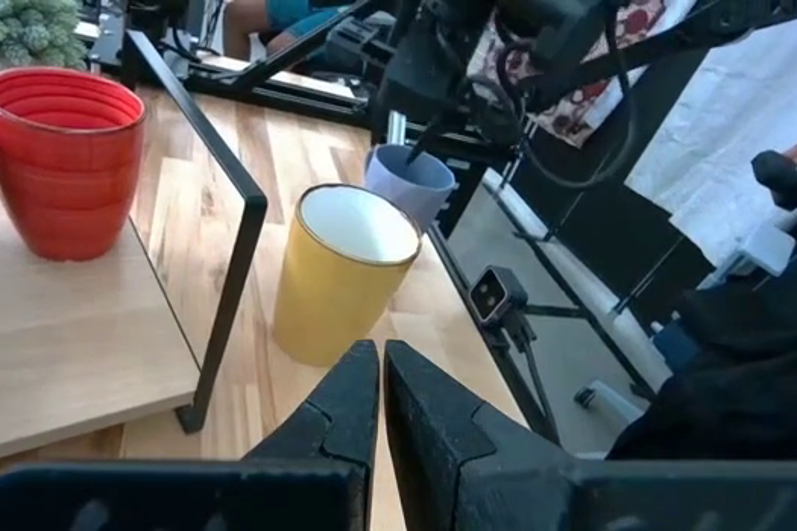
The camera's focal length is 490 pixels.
Query: Counting pixel columns from the left edge, does the red mug located at (x=66, y=116) come before the middle column?
Result: yes
Query: If the red mug located at (x=66, y=116) were packed so it is in the same image column as the yellow mug located at (x=355, y=237), would that mean pushing it left?
Result: no
Query: If the screen darkens row by row starting at the top, which of the red mug located at (x=66, y=116) or the yellow mug located at (x=355, y=237) goes dark first?
Result: the red mug
Query: If a scanner read this picture from top to bottom, which of the yellow mug located at (x=355, y=237) or the red mug located at (x=66, y=116) would get scanned first?
Result: the red mug
